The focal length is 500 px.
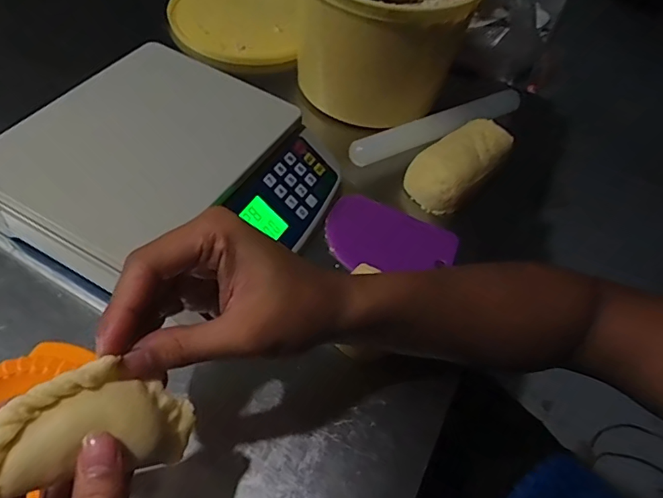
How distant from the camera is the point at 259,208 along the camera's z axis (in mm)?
414

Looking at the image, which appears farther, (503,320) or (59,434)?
(503,320)

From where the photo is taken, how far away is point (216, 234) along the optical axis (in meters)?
0.243

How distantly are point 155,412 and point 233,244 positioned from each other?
8.6cm

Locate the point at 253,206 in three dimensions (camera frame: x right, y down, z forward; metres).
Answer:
(-0.064, -0.035, 0.412)

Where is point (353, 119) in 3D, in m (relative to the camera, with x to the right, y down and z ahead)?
(0.026, -0.149, 0.578)

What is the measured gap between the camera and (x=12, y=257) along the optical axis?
1.327 ft

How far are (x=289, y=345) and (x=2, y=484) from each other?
0.126m

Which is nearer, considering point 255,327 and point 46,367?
point 255,327

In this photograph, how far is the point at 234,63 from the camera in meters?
0.583

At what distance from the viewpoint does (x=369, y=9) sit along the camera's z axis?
416 millimetres

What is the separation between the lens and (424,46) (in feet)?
1.521

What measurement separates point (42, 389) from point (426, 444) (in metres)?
0.240

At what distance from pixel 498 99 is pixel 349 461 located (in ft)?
1.374

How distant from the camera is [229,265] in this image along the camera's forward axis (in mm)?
245

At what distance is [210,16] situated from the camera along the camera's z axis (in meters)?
0.621

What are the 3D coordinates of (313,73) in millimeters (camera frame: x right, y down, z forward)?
(-19, -191, 545)

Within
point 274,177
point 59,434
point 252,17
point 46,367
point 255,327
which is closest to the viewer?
point 59,434

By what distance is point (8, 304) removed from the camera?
374 mm

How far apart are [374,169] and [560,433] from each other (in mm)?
981

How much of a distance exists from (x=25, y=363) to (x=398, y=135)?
0.367m

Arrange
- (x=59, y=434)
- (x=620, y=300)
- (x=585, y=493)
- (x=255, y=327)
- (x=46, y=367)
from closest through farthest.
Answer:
(x=59, y=434) < (x=255, y=327) < (x=46, y=367) < (x=620, y=300) < (x=585, y=493)

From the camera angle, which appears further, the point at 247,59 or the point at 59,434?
the point at 247,59
